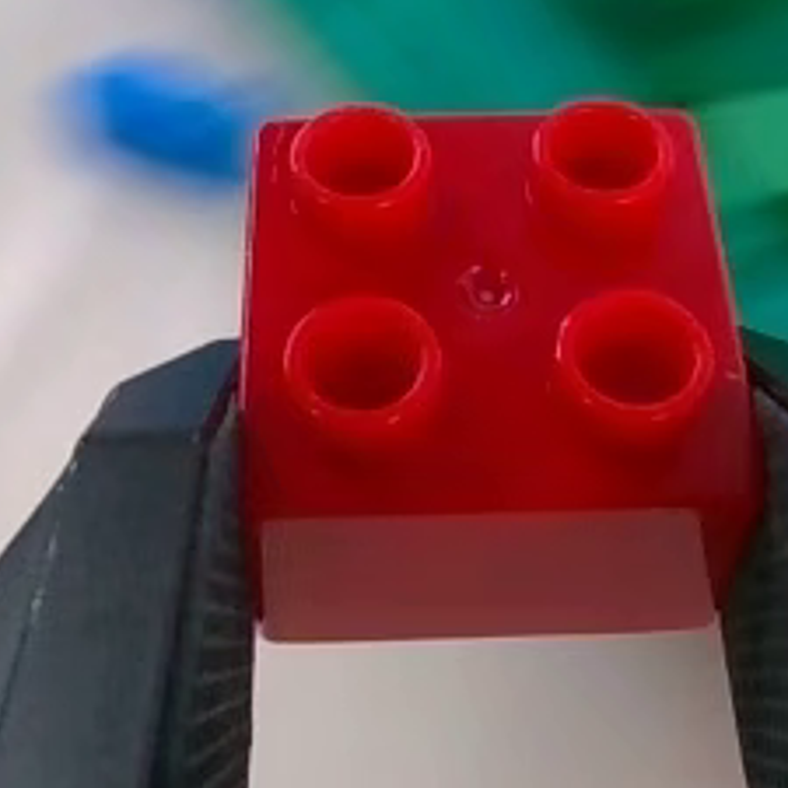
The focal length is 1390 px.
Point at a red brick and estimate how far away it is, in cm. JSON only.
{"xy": [492, 362], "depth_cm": 8.6}
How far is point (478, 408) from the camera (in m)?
0.085
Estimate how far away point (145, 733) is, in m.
0.061
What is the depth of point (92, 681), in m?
0.063
